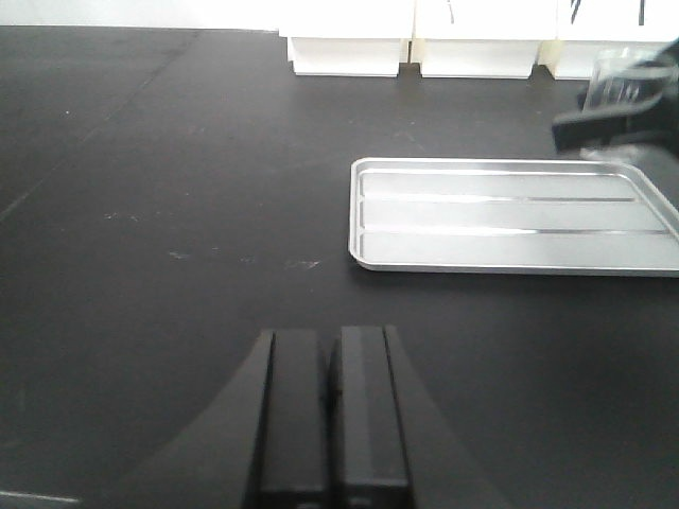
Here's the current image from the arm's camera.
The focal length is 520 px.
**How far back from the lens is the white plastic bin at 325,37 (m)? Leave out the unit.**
0.61

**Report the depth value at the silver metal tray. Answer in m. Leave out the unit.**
0.40

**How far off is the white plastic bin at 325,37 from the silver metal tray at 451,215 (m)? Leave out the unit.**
0.32

